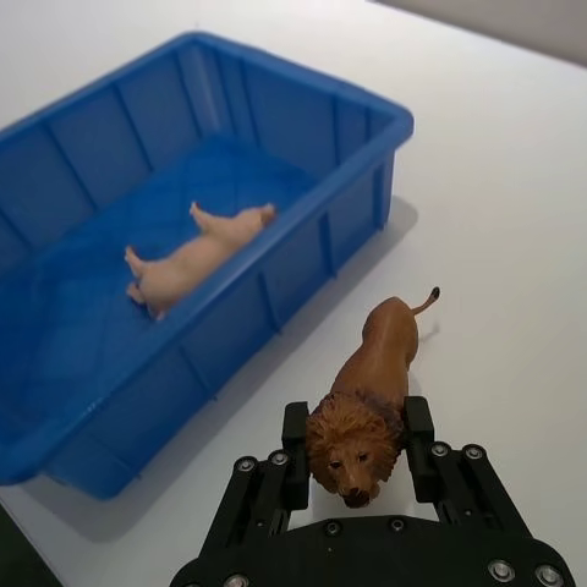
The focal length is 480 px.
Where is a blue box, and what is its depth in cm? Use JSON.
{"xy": [53, 251], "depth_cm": 29.6}
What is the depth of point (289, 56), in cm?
43.7
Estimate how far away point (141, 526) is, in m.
0.204
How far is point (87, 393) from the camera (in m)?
0.163
